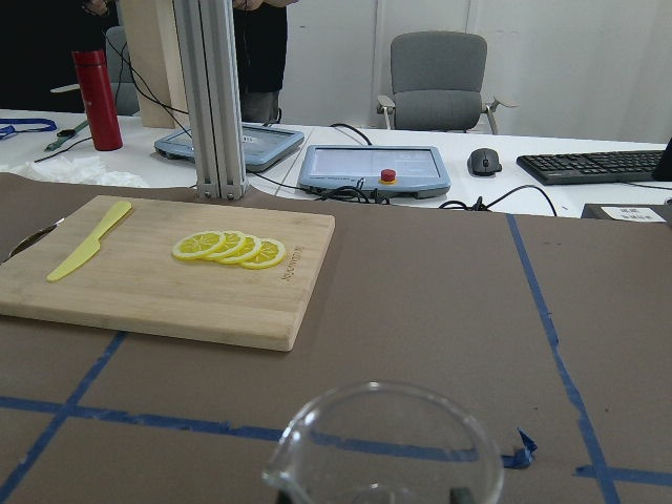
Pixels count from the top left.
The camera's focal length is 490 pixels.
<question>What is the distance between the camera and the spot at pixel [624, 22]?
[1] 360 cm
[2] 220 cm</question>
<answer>2</answer>
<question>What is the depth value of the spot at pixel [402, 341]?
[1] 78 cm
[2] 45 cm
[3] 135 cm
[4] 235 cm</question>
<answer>2</answer>
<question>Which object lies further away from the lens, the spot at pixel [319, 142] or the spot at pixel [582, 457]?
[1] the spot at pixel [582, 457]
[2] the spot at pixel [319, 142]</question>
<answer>2</answer>
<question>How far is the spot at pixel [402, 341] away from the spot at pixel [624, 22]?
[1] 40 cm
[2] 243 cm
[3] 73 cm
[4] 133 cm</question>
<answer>2</answer>
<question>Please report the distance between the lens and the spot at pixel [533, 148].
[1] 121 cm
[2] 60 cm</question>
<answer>1</answer>
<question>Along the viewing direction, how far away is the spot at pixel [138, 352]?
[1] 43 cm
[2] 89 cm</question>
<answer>1</answer>
